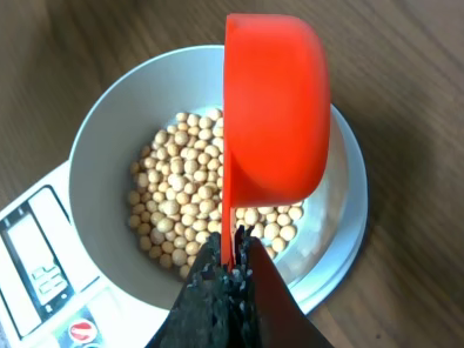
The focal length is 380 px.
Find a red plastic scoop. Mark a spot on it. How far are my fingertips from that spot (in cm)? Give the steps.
Where the fingertips would meet: at (219, 274), depth ≈ 9.5 cm
Red plastic scoop: at (277, 101), depth ≈ 9.7 cm
Forward = object depth − fingertip depth = 9.7 − 9.5 = 0.2 cm
Right of the fingertips ≈ 1.5 cm
Down from the fingertips ≈ -4.3 cm
Distance = √(forward² + right² + down²) = √(0.2² + 1.5² + (-4.3)²) = 4.6 cm
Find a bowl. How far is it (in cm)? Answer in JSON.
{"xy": [173, 85], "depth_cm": 19.8}
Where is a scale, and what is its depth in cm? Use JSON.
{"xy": [61, 306], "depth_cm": 20.6}
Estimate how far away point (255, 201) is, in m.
0.104
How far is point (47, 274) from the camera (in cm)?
21.3
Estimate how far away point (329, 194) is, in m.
0.163
